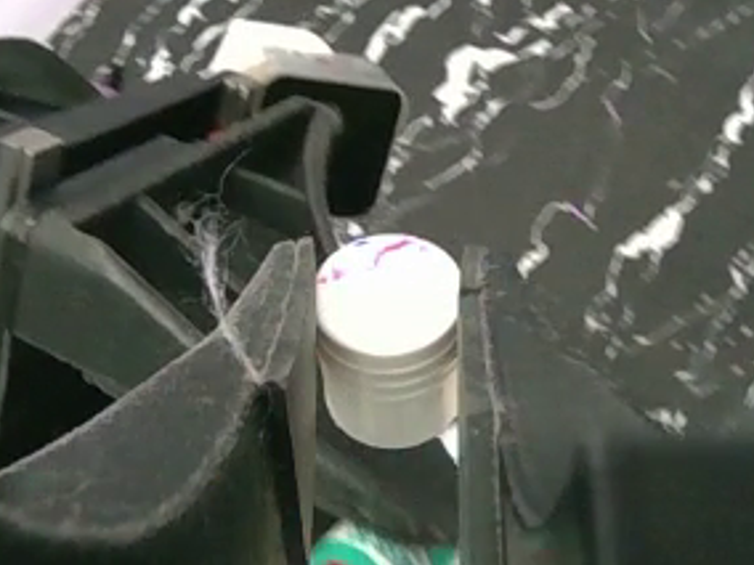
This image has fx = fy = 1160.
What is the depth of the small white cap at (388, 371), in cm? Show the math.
Physical size ≈ 2.4 cm
Edges: (388, 237), (388, 446)
Size in the image = 446 - 237 = 209 px
Distance from the camera = focal length · physical size / size in the image = 1160 · 2.4 / 209 = 13.3 cm
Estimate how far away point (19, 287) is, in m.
0.183
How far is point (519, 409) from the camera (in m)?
0.088
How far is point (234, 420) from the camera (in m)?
0.087
